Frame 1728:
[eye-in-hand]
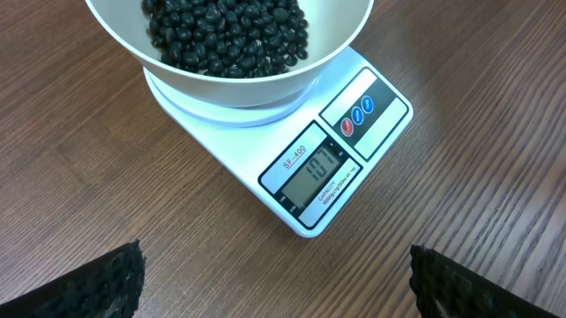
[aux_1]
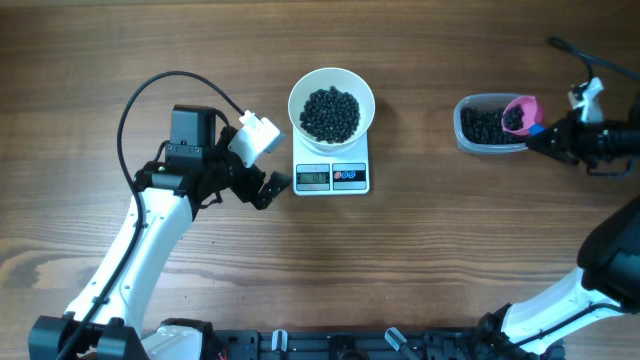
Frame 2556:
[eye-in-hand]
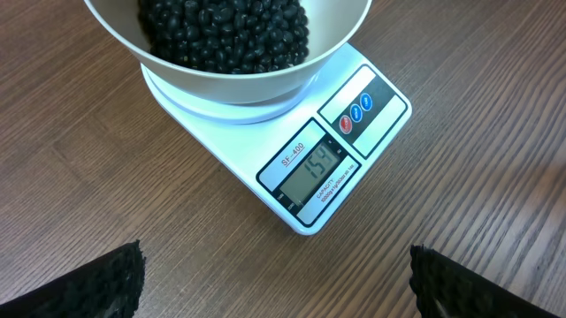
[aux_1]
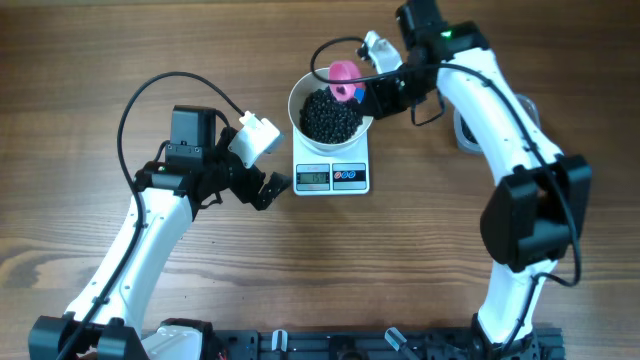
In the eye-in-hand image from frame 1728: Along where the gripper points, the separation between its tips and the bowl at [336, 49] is 11 cm.
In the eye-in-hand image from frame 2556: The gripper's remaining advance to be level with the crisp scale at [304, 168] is 12 cm.
